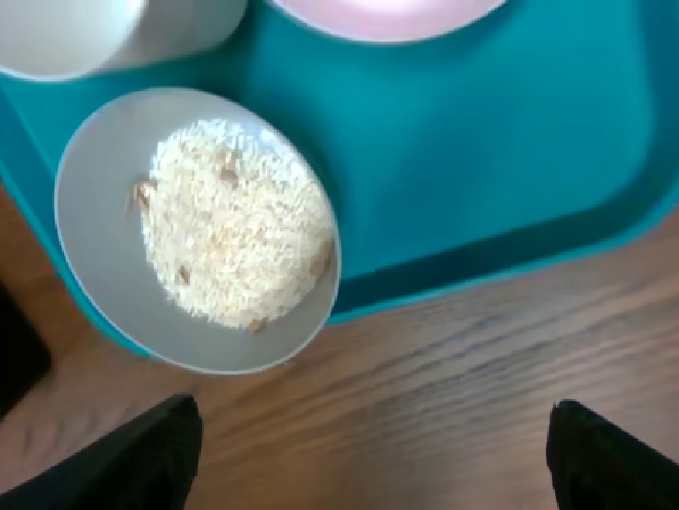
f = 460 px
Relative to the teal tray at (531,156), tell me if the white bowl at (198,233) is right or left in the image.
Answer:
left
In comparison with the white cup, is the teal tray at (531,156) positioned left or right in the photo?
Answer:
right
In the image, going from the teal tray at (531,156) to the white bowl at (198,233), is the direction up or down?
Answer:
down
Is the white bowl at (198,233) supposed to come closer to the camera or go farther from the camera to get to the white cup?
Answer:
closer
